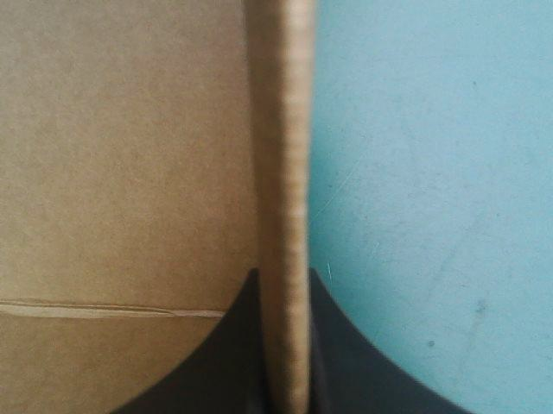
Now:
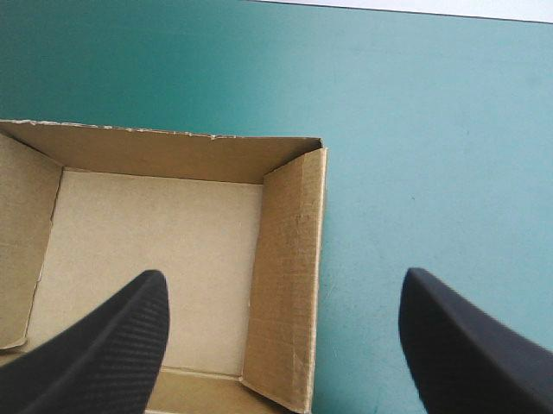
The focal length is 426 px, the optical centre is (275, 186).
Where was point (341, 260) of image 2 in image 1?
[358, 155]
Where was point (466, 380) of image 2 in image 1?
on the gripper
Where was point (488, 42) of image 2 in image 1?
out of view
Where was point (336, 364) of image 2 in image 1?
[329, 284]
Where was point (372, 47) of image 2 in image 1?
out of view
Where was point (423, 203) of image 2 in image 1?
[488, 91]
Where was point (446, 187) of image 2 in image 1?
[525, 72]
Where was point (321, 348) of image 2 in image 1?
[313, 261]
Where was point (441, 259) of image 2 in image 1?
[498, 170]
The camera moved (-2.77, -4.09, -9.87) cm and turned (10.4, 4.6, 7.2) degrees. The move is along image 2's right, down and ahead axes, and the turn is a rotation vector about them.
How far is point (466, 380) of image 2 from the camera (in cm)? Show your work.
Match in image 1: it moves with the camera, so can't triangulate
Depth by eye ~ 8.3 cm
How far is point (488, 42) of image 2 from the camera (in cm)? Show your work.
Match in image 1: out of view, so can't triangulate
Depth by eye ~ 45.0 cm
